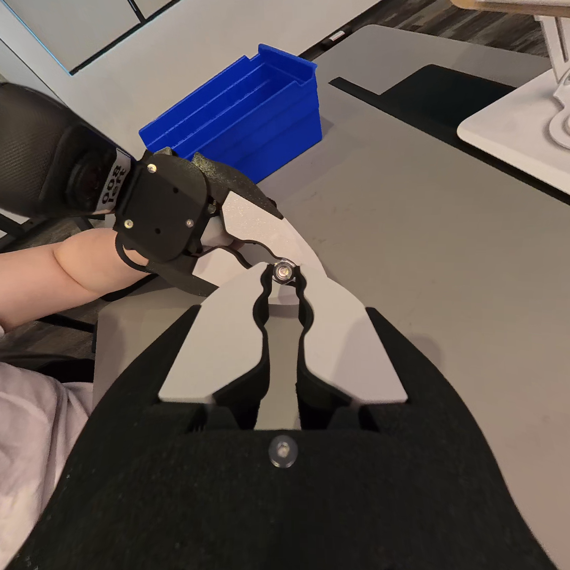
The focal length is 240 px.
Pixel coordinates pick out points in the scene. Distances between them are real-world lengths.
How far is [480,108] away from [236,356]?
45.2cm

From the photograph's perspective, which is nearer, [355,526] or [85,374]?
[355,526]

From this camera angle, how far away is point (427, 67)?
0.40 metres

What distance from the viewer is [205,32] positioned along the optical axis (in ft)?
6.43

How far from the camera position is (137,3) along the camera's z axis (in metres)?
1.74

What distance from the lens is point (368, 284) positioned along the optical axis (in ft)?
0.86

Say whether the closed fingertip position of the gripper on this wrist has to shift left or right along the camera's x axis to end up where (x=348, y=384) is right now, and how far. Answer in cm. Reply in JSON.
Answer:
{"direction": "right", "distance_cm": 1.8}

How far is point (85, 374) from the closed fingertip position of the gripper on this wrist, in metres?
0.64

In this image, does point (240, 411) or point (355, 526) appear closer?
point (355, 526)

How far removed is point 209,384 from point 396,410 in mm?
49

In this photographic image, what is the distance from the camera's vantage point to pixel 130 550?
0.04 m

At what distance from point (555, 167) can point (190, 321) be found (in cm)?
37.4

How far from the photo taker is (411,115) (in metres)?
0.36

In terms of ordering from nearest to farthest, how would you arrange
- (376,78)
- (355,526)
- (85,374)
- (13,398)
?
(355,526) → (13,398) → (376,78) → (85,374)

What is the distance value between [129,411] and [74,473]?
0.53 inches

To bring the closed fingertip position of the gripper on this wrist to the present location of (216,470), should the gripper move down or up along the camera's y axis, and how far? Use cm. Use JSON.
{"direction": "down", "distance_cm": 4.5}

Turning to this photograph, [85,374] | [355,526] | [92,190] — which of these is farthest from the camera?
[85,374]

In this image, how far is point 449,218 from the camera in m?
0.26

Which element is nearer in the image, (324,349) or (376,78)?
(324,349)

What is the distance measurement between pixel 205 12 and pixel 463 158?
268.9 cm

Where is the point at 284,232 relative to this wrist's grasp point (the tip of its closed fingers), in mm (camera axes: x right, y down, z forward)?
(0, -27, 24)

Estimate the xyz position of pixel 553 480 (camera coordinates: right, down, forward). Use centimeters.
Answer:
(17.4, 12.7, 15.5)

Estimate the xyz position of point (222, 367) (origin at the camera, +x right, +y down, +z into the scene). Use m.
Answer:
(-0.018, 0.024, 0.070)

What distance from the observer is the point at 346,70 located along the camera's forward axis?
0.49 metres

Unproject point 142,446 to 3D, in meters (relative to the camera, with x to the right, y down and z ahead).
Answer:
(-0.031, 0.035, 0.052)

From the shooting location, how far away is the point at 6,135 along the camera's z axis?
7.9 centimetres
